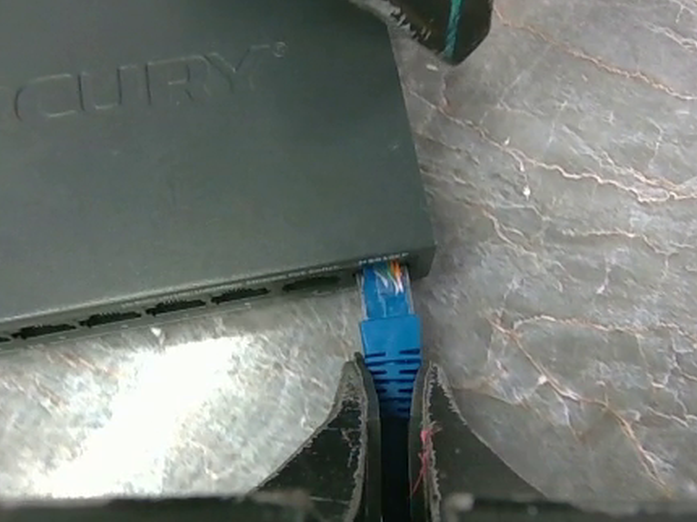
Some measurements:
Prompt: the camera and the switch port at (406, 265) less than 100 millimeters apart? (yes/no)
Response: no

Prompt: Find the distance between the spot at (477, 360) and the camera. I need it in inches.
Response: 6 inches

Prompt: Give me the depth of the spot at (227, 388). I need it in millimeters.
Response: 154 millimeters

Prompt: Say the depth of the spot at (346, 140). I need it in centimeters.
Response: 15 centimeters

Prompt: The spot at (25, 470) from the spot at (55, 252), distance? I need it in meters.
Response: 0.05 meters

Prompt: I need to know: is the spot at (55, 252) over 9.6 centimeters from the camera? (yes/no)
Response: yes

